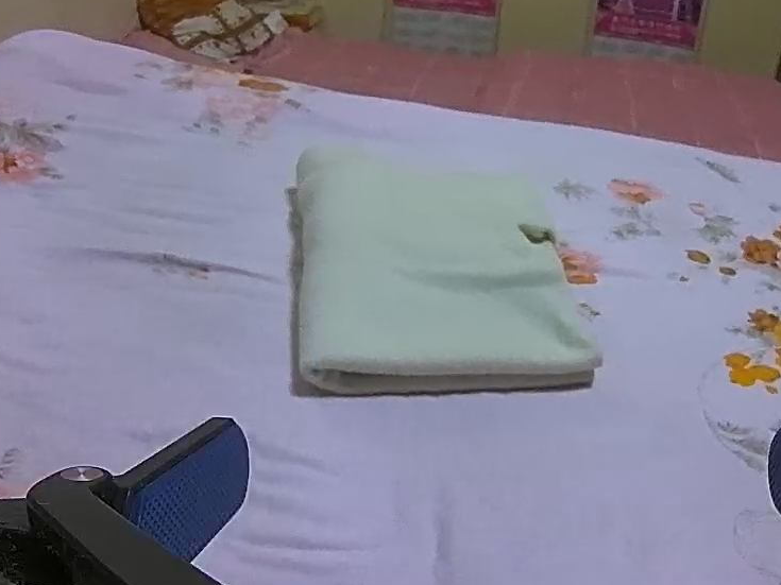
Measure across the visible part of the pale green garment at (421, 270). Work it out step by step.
Actual size ≈ 19.3 cm
Endpoints: (299, 270), (562, 270)
Size in the image = 562 - 299 = 263 px
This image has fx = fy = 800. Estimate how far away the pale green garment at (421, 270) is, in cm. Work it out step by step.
Depth = focal length × actual size / size in the image = 800 × 19.3 / 263 = 58.7 cm
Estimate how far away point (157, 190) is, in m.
0.645
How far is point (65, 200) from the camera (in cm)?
60.1
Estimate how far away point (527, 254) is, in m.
0.617
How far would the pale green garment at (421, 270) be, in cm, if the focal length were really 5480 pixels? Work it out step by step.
Depth = focal length × actual size / size in the image = 5480 × 19.3 / 263 = 402.1 cm
